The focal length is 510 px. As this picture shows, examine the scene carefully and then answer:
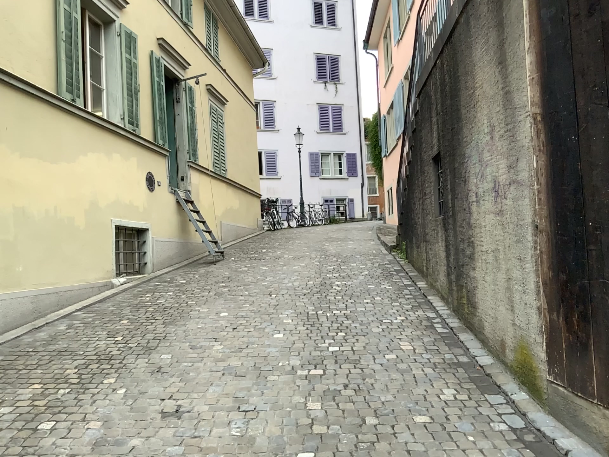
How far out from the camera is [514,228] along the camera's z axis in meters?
3.40

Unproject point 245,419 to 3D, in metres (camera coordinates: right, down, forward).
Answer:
(-0.34, 1.18, 3.14)

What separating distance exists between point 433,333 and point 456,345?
0.37 meters

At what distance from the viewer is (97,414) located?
10.6ft

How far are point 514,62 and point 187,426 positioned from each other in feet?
10.1

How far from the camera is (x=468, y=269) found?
4.59 metres

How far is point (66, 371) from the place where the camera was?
4.02 metres

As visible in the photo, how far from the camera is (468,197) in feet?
14.8

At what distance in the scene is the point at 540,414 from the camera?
10.0 ft

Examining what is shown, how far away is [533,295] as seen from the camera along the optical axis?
3.16 meters

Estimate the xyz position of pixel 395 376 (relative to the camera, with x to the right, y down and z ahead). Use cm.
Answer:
(71, 110, 378)

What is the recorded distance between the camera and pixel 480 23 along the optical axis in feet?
13.1

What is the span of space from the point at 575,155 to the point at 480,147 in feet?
4.82

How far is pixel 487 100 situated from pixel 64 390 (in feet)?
12.4

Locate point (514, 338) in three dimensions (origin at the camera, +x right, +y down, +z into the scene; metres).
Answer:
(1.49, 0.76, 3.51)

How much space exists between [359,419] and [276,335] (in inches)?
72.4

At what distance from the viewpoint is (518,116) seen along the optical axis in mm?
3262
